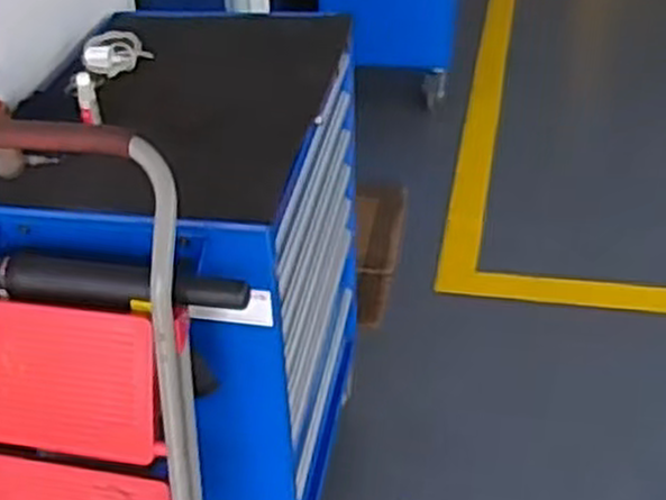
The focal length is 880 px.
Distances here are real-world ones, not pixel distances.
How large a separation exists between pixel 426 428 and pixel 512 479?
0.24 m

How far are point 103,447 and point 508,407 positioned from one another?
142.6 cm

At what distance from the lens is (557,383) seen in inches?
88.94

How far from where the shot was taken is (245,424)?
1210mm

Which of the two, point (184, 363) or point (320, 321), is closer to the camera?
point (184, 363)

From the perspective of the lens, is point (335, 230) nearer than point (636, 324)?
Yes

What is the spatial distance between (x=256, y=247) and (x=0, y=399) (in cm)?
38.0

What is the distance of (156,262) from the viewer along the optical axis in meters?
0.98

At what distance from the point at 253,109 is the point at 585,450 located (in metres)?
1.28

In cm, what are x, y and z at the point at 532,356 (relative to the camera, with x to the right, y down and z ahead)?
(50.0, 27.3, 227.8)

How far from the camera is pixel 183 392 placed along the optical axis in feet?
3.40

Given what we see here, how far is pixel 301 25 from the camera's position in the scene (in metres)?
1.52

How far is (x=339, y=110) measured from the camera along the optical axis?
5.083 ft

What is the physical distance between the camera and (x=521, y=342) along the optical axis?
2288mm

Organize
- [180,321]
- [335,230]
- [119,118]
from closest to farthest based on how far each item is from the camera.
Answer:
1. [180,321]
2. [119,118]
3. [335,230]

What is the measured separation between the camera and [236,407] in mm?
1194

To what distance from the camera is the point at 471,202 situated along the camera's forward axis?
8.566 feet

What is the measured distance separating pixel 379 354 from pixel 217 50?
3.520 feet

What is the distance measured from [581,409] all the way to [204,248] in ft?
4.76

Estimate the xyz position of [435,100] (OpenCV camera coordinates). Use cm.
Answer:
(32.0, -47.6, 290.8)

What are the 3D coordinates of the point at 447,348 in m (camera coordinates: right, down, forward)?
(0.291, 0.257, 2.301)

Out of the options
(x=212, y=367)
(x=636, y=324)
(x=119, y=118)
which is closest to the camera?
(x=212, y=367)

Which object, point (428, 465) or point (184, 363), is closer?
point (184, 363)
